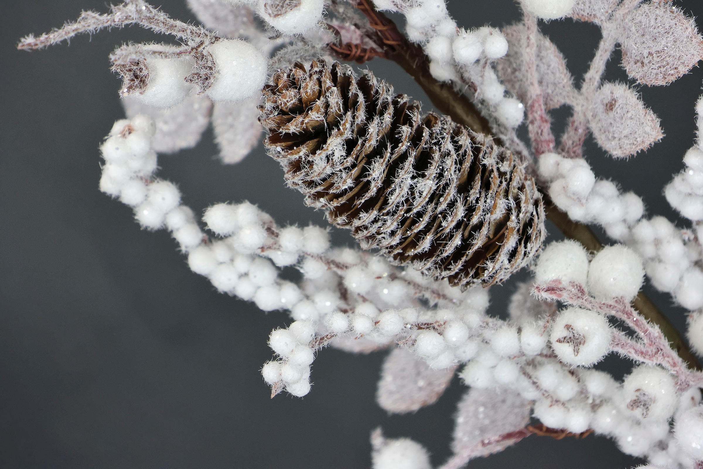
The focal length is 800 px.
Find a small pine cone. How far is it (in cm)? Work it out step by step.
Pixel: (403, 175)
Edge pixels: (264, 91), (533, 255)
Apparent size = sqrt((533 - 264)^2 + (255 - 91)^2) = 315 px
Physical size: about 7.3 cm
Distance from the camera = focal length * physical size / apparent size = 800 * 7.3 / 315 = 18.5 cm
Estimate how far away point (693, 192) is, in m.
0.21
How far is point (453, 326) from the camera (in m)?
0.20
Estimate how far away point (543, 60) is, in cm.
22.0
